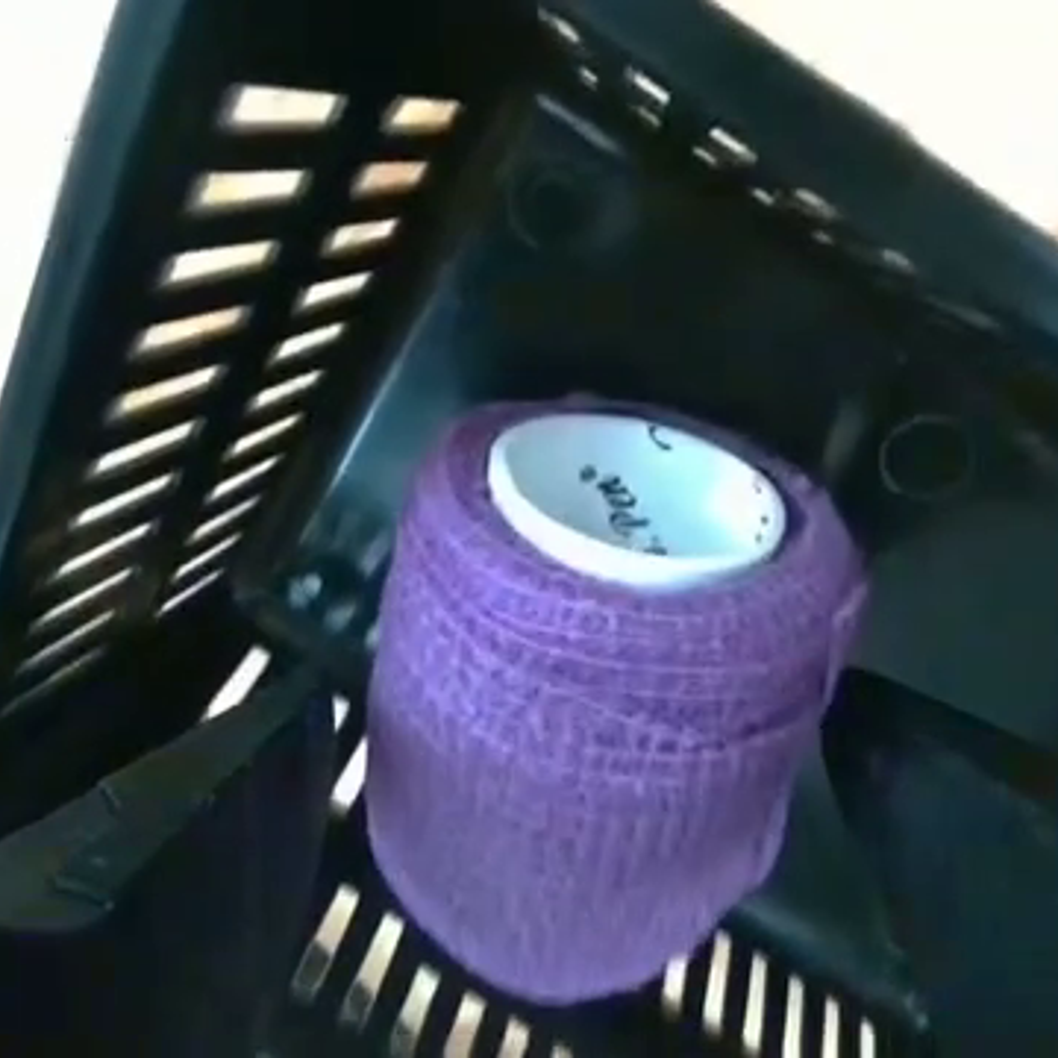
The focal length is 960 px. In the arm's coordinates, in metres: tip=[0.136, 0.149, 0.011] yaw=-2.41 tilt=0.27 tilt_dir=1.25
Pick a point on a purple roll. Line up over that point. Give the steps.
Purple roll: pixel (609, 700)
Going straight down, the gripper lands at: (586, 704)
Gap right in the image ≈ 0.004 m
Gap up in the image ≈ 0.017 m
Image right, in the arm's axes = (cos(yaw), sin(yaw)) = (cos(-2.41), sin(-2.41)) = (-0.744, -0.668)
Image up, in the arm's axes = (-sin(yaw), cos(yaw)) = (0.668, -0.744)
Move = gap right · image right + gap up · image up = 0.004 · (-0.744, -0.668) + 0.017 · (0.668, -0.744) = (0.008, -0.015) m
Target = tip + move = (0.136, 0.149) + (0.008, -0.015) = (0.144, 0.134) m
Distance to move = √(0.008² + (-0.015)²) = 0.017 m
Already lined up (within 0.02 m)? 0.017 < 0.02, so yes
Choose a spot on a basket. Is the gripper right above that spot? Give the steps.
Basket: pixel (227, 354)
Going straight down, the gripper lands at: (586, 704)
Gap right in the image ≈ -0.036 m
Gap up in the image ≈ 0.041 m
Image right, in the arm's axes = (cos(yaw), sin(yaw)) = (cos(-2.41), sin(-2.41)) = (-0.744, -0.668)
Image up, in the arm's axes = (-sin(yaw), cos(yaw)) = (0.668, -0.744)
Move = gap right · image right + gap up · image up = -0.036 · (-0.744, -0.668) + 0.041 · (0.668, -0.744) = (0.054, -0.006) m
Target = tip + move = (0.136, 0.149) + (0.054, -0.006) = (0.190, 0.143) m
Distance to move = √(0.054² + (-0.006)²) = 0.054 m
Lined up (within 0.02 m)? 0.054 ≥ 0.02, so no
